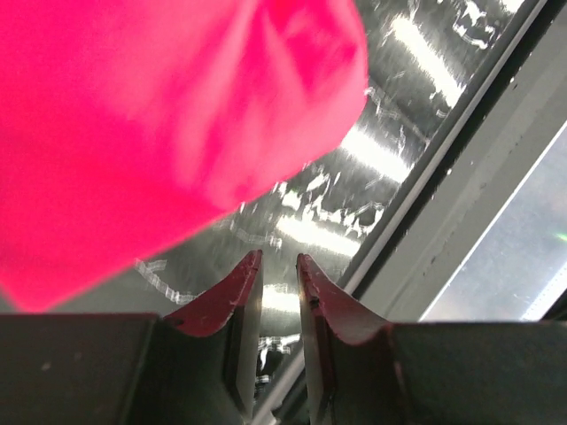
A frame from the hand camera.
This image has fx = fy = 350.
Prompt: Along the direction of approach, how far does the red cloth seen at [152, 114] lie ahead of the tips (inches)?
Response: roughly 1.4 inches

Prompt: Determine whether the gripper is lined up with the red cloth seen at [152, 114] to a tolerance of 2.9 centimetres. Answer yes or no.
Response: no

